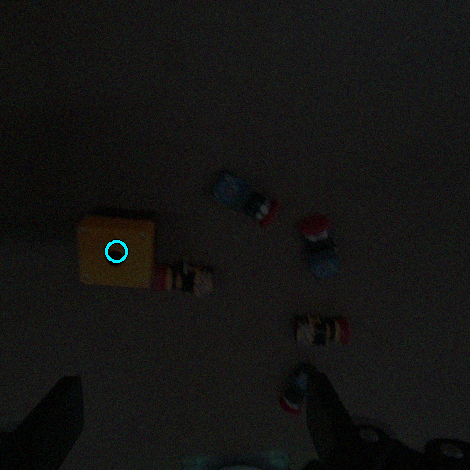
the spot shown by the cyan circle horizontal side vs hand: left
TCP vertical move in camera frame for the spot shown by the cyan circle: up
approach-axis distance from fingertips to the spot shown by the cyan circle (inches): 10.5
